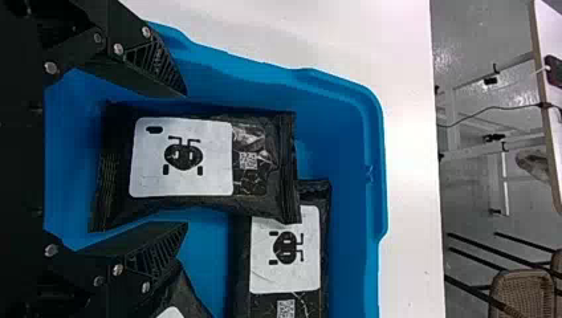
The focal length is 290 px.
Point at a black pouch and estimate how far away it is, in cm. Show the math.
Location: (280, 289)
Endpoints: (235, 247), (325, 250)
Span in the image = sqrt((325 - 235)**2 + (250 - 247)**2) = 90 px
Actual span ~ 7.3 cm
Distance = focal length * actual span / span in the image = 290 * 7.3 / 90 = 23.5 cm
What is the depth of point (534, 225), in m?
2.009
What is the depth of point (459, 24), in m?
1.934
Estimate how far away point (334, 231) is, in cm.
25.5
